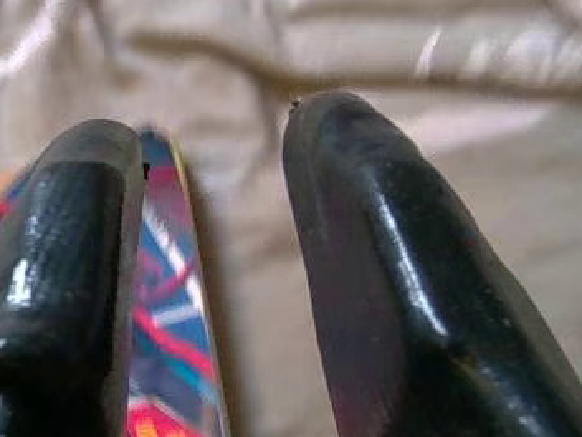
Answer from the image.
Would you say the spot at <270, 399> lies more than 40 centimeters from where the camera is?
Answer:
No
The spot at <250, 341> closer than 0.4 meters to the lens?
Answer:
Yes
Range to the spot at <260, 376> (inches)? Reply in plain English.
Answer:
In this image, the depth of the spot at <260, 376> is roughly 9 inches.
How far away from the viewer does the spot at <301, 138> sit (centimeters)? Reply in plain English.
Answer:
The spot at <301, 138> lies at roughly 9 centimeters from the camera.
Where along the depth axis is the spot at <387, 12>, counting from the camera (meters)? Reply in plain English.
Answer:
The range from the camera to the spot at <387, 12> is 0.29 meters.
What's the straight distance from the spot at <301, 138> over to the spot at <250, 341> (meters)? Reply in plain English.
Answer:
The vector from the spot at <301, 138> to the spot at <250, 341> has a length of 0.15 meters.
